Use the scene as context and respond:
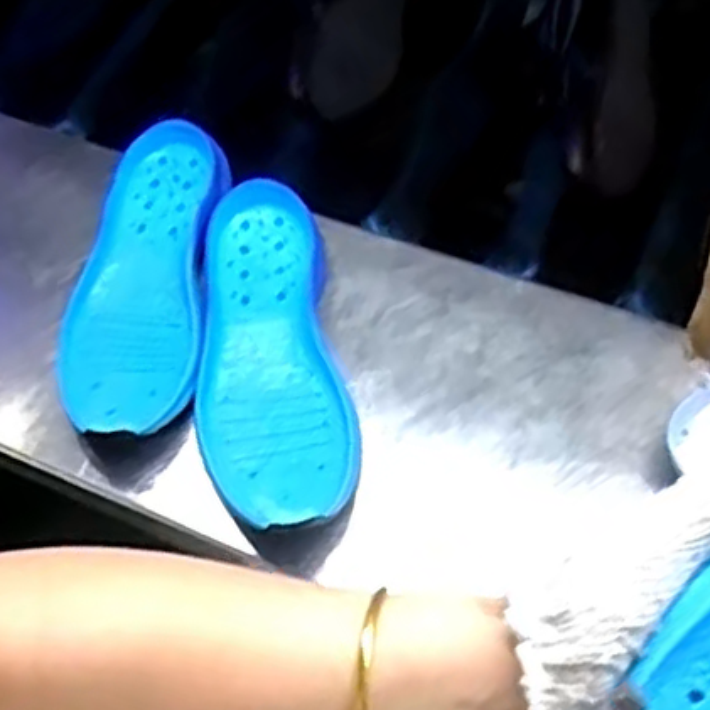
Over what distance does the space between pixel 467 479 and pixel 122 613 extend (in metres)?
0.297

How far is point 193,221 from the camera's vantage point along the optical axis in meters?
0.666

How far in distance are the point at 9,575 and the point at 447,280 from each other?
1.259ft

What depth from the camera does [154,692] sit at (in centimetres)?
32.7

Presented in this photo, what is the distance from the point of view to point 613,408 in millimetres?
602

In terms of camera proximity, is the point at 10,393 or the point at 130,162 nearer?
the point at 130,162

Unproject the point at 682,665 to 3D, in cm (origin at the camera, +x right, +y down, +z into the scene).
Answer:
(10.0, 9.5, 31.3)

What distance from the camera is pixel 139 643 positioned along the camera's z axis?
321 millimetres

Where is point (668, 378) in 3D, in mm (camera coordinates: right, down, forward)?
(188, 14, 610)

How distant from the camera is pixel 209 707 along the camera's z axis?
0.331 meters

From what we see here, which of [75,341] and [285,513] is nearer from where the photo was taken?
[285,513]

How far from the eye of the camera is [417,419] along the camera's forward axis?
0.598 metres

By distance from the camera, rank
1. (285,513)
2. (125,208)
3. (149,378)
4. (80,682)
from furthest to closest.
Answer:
(125,208) → (149,378) → (285,513) → (80,682)

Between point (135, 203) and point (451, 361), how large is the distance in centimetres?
23.9

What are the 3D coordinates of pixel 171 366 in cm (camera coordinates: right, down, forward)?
(-11.2, 0.7, 60.6)

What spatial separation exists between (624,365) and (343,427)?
178 mm

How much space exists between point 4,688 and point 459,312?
15.47 inches

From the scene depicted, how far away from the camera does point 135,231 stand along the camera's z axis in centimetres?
66.3

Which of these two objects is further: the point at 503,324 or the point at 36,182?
the point at 36,182

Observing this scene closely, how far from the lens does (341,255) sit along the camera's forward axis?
26.54 inches

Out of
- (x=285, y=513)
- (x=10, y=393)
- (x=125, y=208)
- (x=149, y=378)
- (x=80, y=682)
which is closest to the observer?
(x=80, y=682)

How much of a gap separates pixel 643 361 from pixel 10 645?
0.424m

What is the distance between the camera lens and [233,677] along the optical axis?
32.7cm
